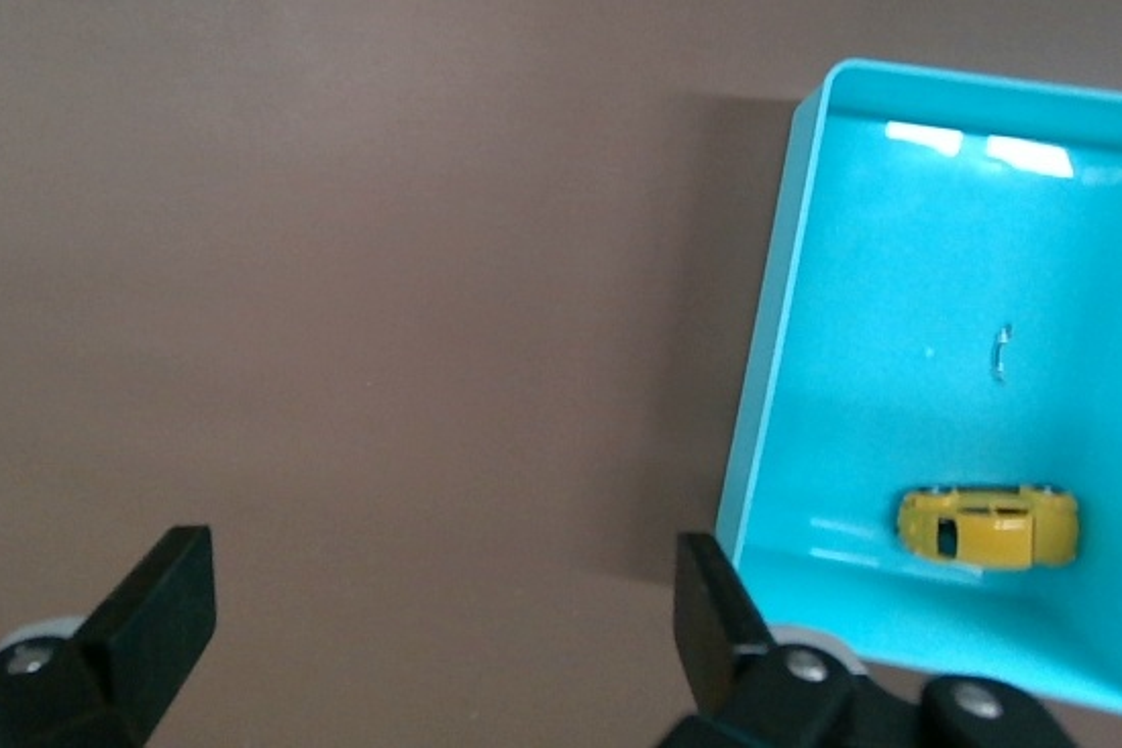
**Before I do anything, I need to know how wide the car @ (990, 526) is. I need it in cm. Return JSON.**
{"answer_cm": 4.8}

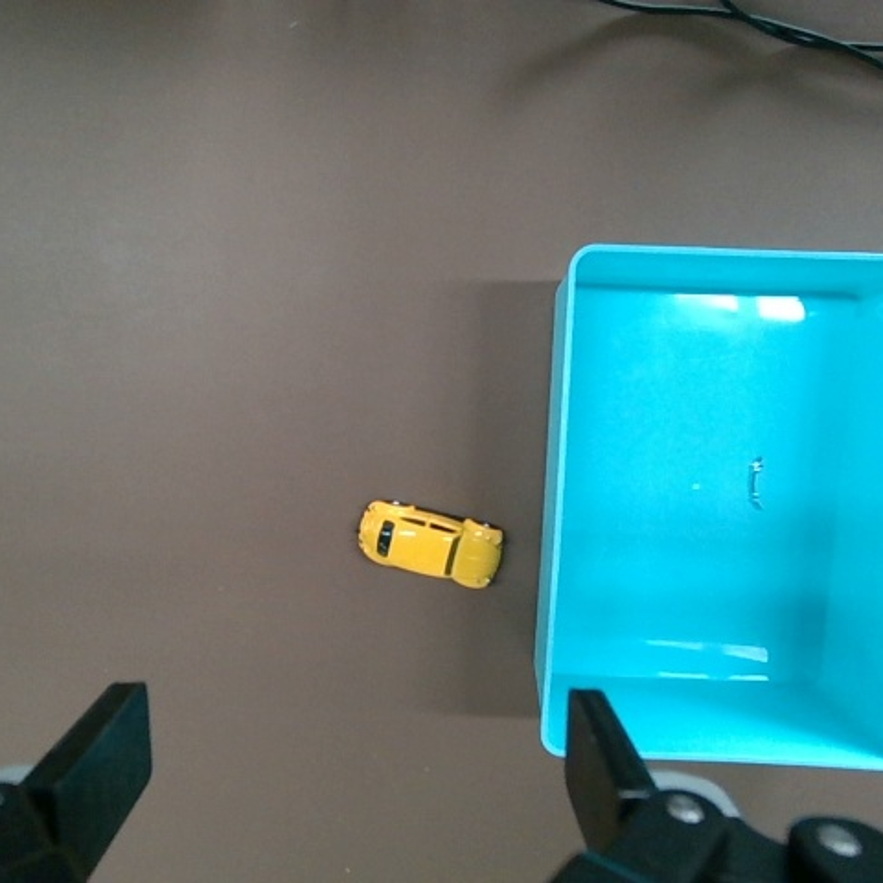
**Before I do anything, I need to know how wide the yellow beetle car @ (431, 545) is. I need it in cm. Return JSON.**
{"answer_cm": 4.5}

